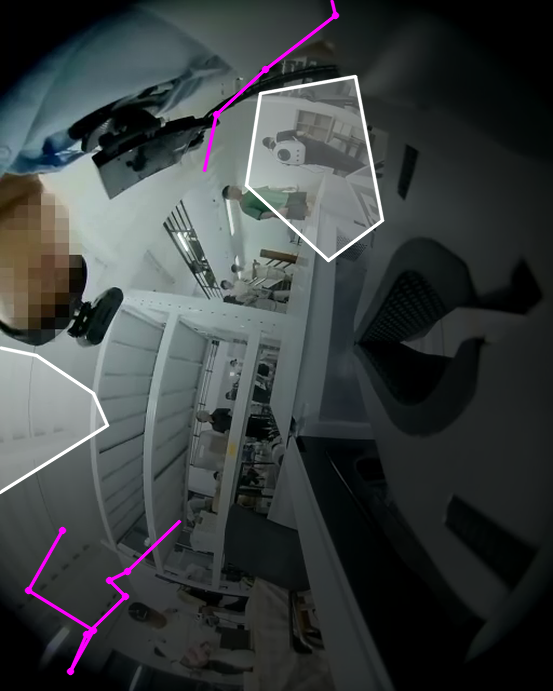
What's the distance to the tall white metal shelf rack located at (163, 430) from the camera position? 747mm.
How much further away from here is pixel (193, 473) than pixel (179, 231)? 798mm.
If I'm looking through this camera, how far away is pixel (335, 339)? 444mm.
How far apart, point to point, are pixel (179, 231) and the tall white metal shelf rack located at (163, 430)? 4407mm.
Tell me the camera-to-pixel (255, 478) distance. 3629mm.
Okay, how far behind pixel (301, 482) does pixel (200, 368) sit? 1147mm.
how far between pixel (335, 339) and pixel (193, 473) 5993mm.
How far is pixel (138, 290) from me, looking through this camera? 1133mm.
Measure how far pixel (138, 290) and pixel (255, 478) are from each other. 4804mm.
